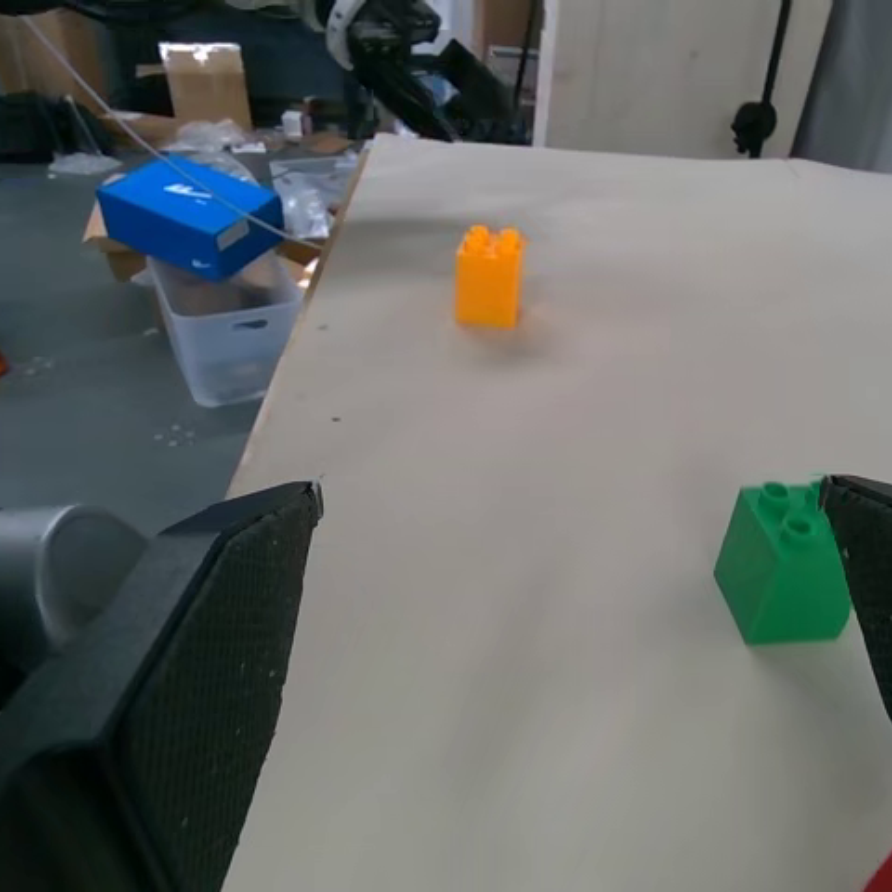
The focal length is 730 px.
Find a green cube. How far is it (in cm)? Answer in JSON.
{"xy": [781, 577], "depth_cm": 19.9}
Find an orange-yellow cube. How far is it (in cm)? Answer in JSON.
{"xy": [487, 259], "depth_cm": 35.1}
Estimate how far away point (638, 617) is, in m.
0.218
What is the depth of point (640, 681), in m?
0.200
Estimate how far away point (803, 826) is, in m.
0.169
